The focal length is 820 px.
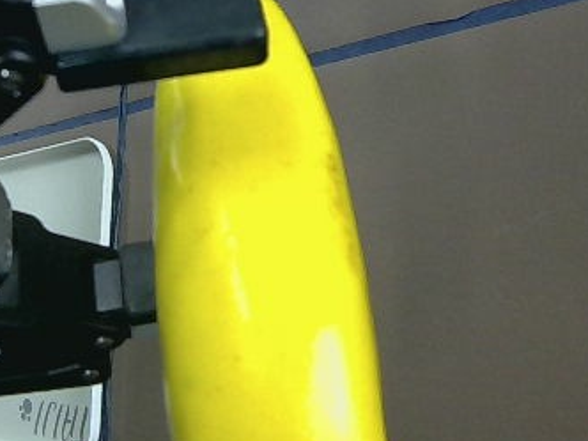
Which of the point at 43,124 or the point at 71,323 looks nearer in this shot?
the point at 71,323

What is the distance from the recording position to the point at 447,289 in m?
0.465

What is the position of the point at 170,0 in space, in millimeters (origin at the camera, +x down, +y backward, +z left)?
(-45, -163, 25)

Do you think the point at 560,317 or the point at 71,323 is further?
the point at 560,317

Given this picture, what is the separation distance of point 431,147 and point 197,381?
0.346 meters

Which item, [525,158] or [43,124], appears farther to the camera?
[43,124]

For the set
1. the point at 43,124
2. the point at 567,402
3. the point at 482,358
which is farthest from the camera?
the point at 43,124

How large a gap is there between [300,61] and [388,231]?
1.039ft

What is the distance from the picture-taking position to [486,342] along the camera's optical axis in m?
0.448

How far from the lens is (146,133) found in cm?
64.5

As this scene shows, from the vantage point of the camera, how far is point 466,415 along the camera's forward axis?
45.2cm

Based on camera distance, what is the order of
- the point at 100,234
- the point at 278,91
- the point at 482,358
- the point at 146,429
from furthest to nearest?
the point at 100,234 > the point at 146,429 > the point at 482,358 > the point at 278,91

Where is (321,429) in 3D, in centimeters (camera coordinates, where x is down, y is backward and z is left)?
(3.7, -15.1, -0.5)

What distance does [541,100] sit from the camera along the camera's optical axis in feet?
1.448

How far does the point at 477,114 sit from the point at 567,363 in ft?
0.456

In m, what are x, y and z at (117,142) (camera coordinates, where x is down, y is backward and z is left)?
(-0.064, -0.668, 0.146)

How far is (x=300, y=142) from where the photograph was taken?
172 mm

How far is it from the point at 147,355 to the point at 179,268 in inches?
18.38

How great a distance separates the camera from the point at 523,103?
1.469 feet

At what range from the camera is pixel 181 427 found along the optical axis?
0.160 metres

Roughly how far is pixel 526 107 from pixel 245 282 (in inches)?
12.81

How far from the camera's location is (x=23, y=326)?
0.766ft

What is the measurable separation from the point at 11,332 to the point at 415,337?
0.940 feet
